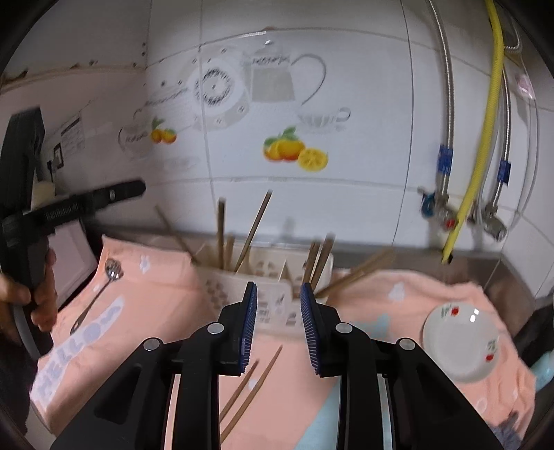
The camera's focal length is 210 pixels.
Query: Would you say the spoon at 103,287 or the holder at 262,294 is farther from the camera? Reply in plain English.
Result: Of the spoon at 103,287 and the holder at 262,294, the one farther from the camera is the spoon.
Query: Would you say pixel 105,137 or the loose chopsticks at 250,391 is farther from the camera? Reply in plain English.
Result: Of pixel 105,137 and the loose chopsticks at 250,391, the one farther from the camera is pixel 105,137.
Query: depth from camera for pixel 455,236
Reply in plain English.
Result: Seen from the camera, pixel 455,236 lies at a depth of 29.2 cm.
Query: Need depth of pixel 114,347 from the camera. Reply in plain English.
Result: The z-distance from the camera to pixel 114,347 is 28.1 cm.
Query: Is the distance from the camera to pixel 134,244 smaller than the distance from the camera to pixel 156,87? Return a boolean.
Result: false
